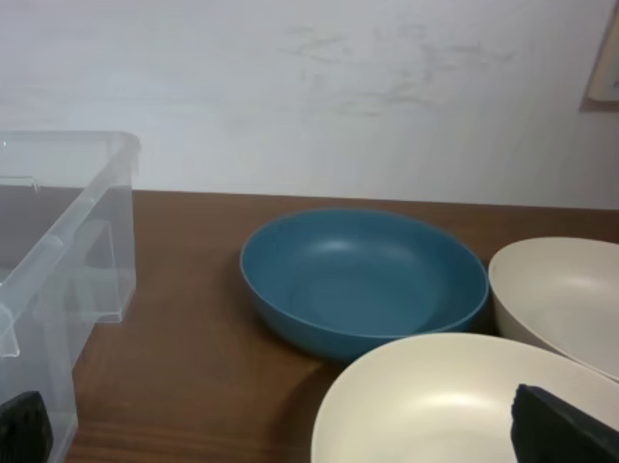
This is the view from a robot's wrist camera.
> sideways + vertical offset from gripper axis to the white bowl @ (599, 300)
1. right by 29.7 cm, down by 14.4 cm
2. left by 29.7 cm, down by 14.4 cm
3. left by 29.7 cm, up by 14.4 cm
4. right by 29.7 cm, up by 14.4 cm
1.
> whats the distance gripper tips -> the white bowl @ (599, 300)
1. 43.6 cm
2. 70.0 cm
1.
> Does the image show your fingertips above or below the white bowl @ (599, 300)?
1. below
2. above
1.
